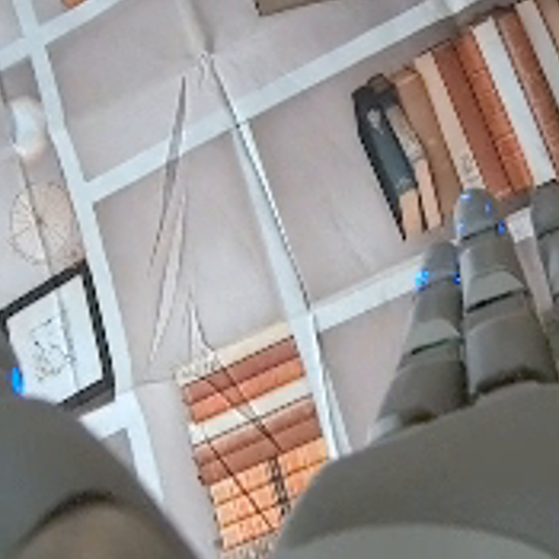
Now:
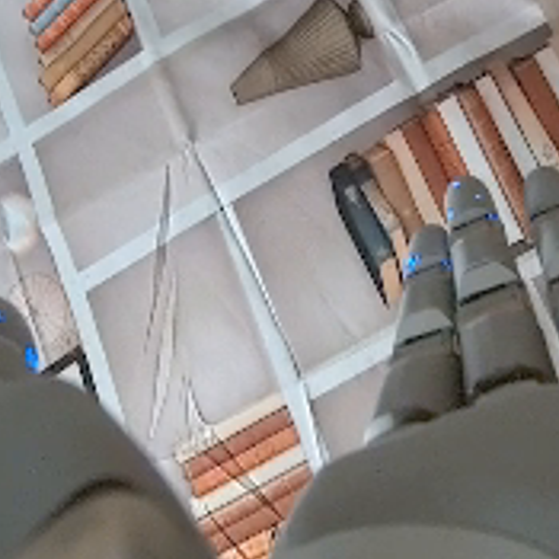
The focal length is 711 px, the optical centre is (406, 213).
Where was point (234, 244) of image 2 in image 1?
[248, 164]
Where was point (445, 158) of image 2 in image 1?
[478, 85]
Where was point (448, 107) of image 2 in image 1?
[485, 31]
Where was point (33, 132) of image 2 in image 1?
[46, 33]
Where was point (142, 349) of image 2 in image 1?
[146, 268]
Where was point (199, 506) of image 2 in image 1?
[198, 434]
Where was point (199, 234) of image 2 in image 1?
[212, 151]
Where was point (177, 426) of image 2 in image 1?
[179, 349]
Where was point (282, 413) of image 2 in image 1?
[288, 344]
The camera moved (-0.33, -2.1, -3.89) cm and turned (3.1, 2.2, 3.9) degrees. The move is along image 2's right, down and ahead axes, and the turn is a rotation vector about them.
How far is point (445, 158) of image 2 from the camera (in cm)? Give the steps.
Match in image 1: (478, 85)
Lens distortion: small, but non-square pixels can throw off triangulation
Estimated depth ≈ 58.2 cm
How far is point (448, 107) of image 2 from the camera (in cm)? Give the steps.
Match in image 1: (485, 31)
Lens distortion: small, but non-square pixels can throw off triangulation
Estimated depth ≈ 59.0 cm
